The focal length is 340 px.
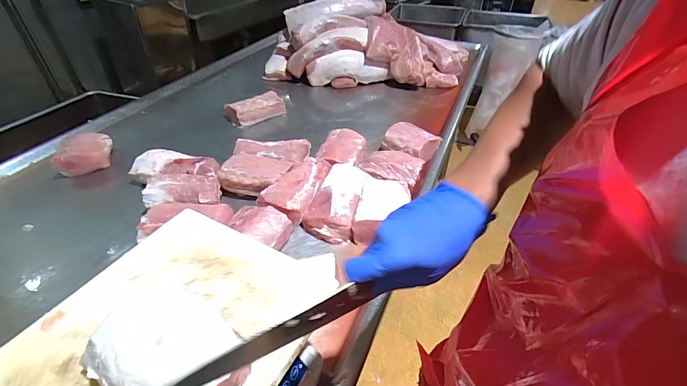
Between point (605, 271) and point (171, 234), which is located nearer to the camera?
point (605, 271)

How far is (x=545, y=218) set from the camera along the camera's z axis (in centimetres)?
23.5

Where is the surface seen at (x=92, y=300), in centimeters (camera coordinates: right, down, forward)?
(-33.6, 14.5, 45.9)

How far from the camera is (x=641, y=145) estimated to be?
166 mm

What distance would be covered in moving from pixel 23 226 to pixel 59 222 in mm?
75

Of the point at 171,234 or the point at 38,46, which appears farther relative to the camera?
the point at 38,46

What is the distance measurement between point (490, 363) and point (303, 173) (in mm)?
677

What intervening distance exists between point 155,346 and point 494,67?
249.7 cm

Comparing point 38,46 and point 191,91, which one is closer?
point 191,91

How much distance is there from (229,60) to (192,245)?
1.473m

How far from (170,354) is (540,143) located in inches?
16.84

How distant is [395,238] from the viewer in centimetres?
31.4

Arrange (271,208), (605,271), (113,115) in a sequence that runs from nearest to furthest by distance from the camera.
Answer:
(605,271) < (271,208) < (113,115)

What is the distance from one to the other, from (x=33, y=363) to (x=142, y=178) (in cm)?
59.7

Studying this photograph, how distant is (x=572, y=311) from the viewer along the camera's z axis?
18.7cm

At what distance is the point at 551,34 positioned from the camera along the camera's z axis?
7.157ft

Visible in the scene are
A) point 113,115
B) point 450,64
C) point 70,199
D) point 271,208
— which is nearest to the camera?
point 271,208

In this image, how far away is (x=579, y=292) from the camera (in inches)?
7.29

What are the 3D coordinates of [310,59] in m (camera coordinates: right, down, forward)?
(-0.139, -0.560, 1.432)

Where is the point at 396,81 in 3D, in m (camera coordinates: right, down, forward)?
(0.227, -0.481, 1.474)

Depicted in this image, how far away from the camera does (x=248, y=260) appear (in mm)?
513

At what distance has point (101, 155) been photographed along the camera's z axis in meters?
0.994

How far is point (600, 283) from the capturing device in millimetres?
174
